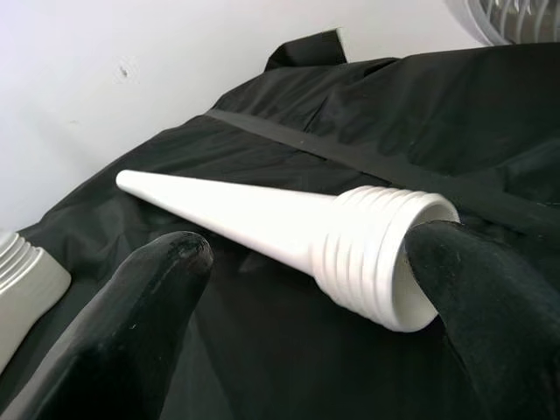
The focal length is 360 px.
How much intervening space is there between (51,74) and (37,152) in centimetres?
10.7

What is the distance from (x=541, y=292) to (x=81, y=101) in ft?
1.85

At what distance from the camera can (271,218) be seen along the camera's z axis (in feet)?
0.54

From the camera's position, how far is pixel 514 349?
63 mm

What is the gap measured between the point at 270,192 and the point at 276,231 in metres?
0.03

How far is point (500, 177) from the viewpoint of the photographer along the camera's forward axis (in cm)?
16.8

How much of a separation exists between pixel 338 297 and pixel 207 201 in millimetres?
114

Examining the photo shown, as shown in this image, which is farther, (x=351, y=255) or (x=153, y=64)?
(x=153, y=64)

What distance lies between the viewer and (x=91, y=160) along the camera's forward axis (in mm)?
512

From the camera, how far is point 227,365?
0.512ft

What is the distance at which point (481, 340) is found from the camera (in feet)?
0.23

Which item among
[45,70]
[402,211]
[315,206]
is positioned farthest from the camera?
[45,70]

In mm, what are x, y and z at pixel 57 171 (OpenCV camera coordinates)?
(-312, -46, 497)

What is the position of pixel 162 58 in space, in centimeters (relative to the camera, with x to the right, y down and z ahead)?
(-16.9, -21.1, 51.1)

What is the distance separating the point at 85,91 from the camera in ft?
1.62

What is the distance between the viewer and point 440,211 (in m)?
0.11

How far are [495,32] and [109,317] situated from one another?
25.1 centimetres

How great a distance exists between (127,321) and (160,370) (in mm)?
16

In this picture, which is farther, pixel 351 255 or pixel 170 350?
pixel 351 255

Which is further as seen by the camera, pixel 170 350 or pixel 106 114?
pixel 106 114

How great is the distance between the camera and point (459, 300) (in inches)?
3.07

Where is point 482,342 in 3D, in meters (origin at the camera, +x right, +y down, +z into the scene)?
(0.041, 0.028, 0.071)

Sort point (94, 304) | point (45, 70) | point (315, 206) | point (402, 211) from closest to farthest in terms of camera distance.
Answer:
1. point (94, 304)
2. point (402, 211)
3. point (315, 206)
4. point (45, 70)
